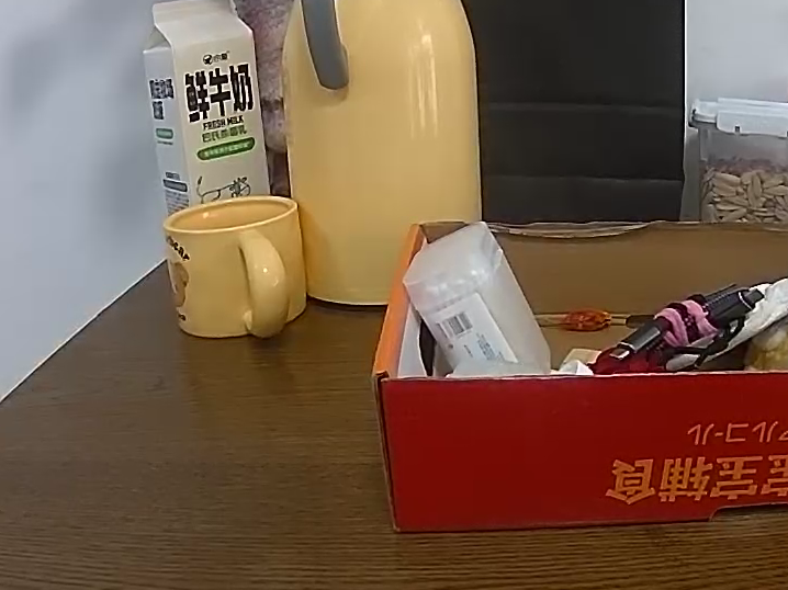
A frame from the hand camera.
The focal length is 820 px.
**Question:** Using column numbers that increase to the right, is the column of the yellow thermos jug the smaller number compared with the yellow mug?
A. no
B. yes
**Answer:** A. no

**Question:** If you slide a card upward over the picture from the bottom, which of the yellow thermos jug or the yellow mug disappears sooner?
A. the yellow thermos jug
B. the yellow mug
**Answer:** B. the yellow mug

**Question:** Suppose you stand behind the camera facing the same way. Which shoulder, right or left, is the yellow mug farther from?
A. right
B. left
**Answer:** A. right

